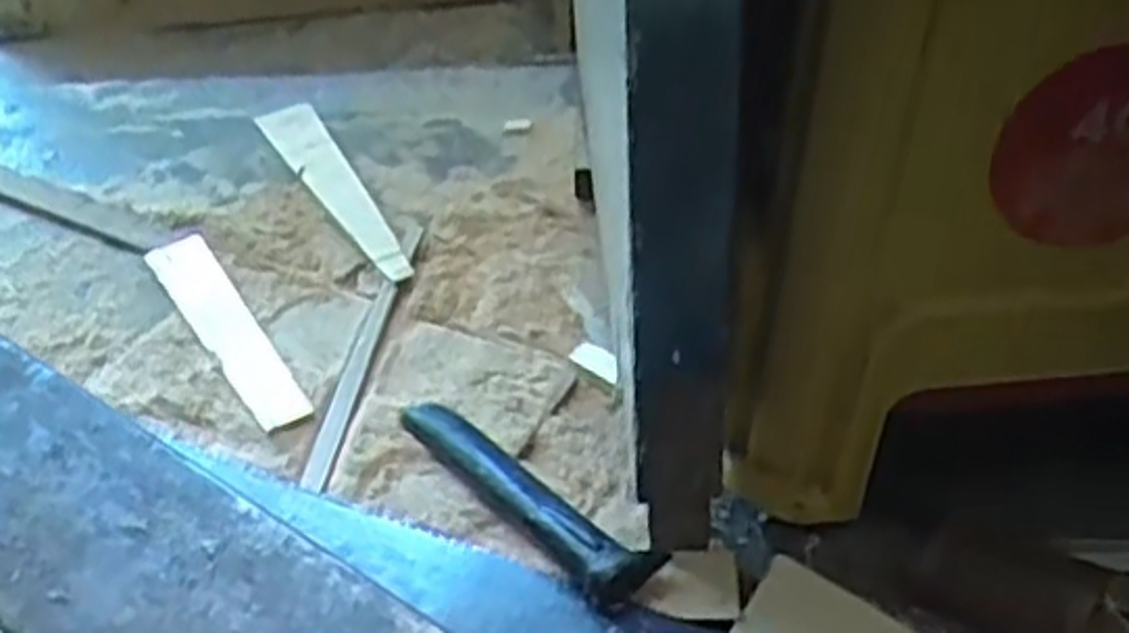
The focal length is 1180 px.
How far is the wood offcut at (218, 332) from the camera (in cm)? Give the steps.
Opposite edges: (168, 242), (290, 424)
True size across the line of sight ≈ 16.7 cm
Size in the image = sqrt((290 - 168)^2 + (424 - 242)^2) = 219 px
Distance = focal length * true size / size in the image = 1180 * 16.7 / 219 = 90.0 cm
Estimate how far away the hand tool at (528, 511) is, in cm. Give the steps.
Opposite edges: (399, 418), (644, 582)
True size across the line of sight ≈ 19.2 cm
Size in the image = sqrt((644 - 399)^2 + (582 - 418)^2) = 295 px
Distance = focal length * true size / size in the image = 1180 * 19.2 / 295 = 76.8 cm
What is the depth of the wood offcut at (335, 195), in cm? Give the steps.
Opposite edges: (279, 109), (395, 282)
True size across the line of sight ≈ 18.6 cm
Size in the image = sqrt((395 - 279)^2 + (282 - 109)^2) = 208 px
Distance = focal length * true size / size in the image = 1180 * 18.6 / 208 = 105.5 cm
